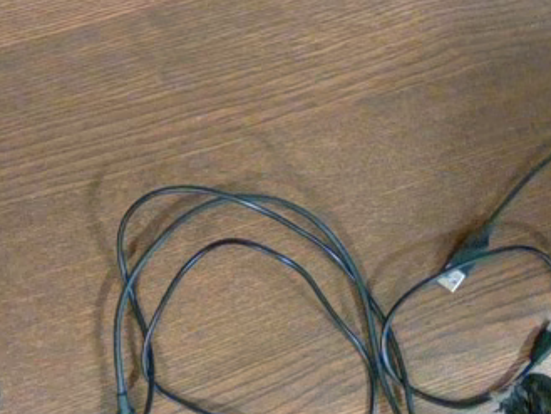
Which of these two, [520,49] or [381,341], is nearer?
[381,341]

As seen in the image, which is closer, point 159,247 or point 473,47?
point 159,247

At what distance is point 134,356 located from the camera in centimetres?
32.3

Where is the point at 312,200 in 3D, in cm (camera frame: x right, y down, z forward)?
(2.3, -0.4, 34.2)

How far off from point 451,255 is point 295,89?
0.144 metres

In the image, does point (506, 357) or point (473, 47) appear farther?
point (473, 47)

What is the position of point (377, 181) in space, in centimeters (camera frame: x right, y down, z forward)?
(6.4, -1.6, 34.7)

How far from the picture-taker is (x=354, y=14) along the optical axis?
36.2 centimetres

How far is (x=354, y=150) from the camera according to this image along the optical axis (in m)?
0.349

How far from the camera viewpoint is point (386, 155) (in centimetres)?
34.9

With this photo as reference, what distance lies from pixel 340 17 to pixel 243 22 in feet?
0.211

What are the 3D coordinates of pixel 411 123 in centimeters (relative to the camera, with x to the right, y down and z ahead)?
(8.7, -5.4, 35.3)

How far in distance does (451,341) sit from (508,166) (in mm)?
117

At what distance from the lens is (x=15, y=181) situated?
33.3 cm

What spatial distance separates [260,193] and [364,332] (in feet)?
0.349

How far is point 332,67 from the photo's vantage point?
355 millimetres

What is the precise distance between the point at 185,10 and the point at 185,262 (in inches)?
6.46

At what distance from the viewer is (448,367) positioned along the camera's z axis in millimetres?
333

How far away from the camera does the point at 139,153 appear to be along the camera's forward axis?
1.116 feet

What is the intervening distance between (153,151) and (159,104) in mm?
31

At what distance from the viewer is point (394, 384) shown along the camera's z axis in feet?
1.081
